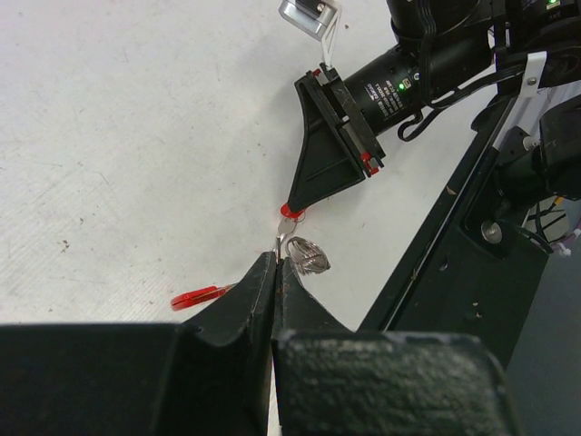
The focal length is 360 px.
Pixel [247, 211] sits 37.0 centimetres from the camera.
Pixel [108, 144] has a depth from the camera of 35.5 centimetres.
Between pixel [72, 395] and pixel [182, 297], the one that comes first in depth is pixel [72, 395].
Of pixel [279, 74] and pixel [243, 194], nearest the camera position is pixel [243, 194].
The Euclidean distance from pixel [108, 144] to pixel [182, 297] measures 17.1 centimetres.
